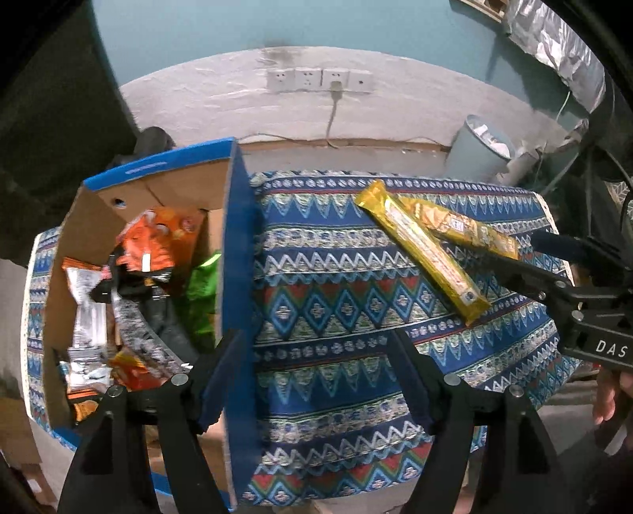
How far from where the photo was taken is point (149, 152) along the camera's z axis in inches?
22.90

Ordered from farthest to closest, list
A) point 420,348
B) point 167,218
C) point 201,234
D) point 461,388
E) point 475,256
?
point 475,256 → point 201,234 → point 420,348 → point 167,218 → point 461,388

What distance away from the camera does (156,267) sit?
152 millimetres

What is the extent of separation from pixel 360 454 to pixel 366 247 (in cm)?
24.0

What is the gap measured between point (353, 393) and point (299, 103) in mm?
826

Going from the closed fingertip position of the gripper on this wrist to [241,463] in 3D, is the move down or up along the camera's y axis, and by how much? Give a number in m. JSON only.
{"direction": "down", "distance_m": 0.104}

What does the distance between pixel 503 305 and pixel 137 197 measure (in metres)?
0.545

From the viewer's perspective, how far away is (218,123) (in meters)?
0.705

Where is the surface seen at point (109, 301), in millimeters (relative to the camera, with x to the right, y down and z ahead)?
(-184, 31, 157)

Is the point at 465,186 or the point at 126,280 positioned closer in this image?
the point at 126,280

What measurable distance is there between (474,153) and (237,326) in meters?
0.904

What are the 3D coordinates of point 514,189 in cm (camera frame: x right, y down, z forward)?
(41.5, -16.0, 35.9)

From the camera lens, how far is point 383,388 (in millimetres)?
231

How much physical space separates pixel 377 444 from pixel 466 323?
0.618 feet

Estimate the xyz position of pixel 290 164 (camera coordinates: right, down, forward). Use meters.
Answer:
(-0.088, -0.371, 0.829)

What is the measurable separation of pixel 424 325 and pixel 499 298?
0.509 feet

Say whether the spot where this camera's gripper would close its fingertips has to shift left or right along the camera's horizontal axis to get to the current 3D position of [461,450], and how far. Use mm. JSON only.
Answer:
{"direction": "right", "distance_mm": 40}

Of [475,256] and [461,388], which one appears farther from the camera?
[475,256]

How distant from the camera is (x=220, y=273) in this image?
14.9 cm

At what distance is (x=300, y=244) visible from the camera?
0.273m

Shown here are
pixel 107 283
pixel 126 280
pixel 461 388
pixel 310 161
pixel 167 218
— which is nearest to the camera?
pixel 461 388

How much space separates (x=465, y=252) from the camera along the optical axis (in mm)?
317

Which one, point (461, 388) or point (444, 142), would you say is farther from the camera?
point (444, 142)

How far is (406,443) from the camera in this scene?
0.197 m

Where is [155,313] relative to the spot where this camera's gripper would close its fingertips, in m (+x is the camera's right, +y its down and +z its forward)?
(-0.107, -0.003, 0.004)

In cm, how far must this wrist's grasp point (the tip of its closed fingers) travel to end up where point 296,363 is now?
11.2

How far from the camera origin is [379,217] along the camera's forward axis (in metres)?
0.281
